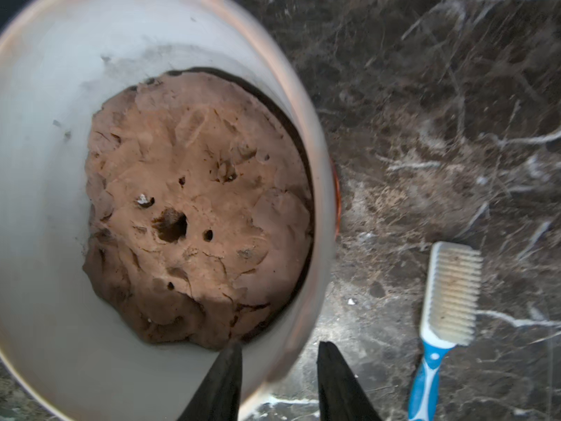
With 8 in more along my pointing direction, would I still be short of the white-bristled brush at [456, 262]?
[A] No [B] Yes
A
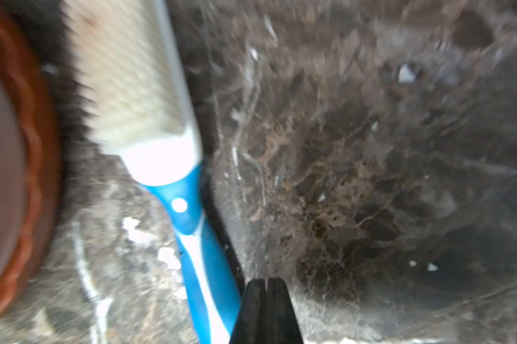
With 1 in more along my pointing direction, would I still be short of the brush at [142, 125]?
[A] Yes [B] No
A
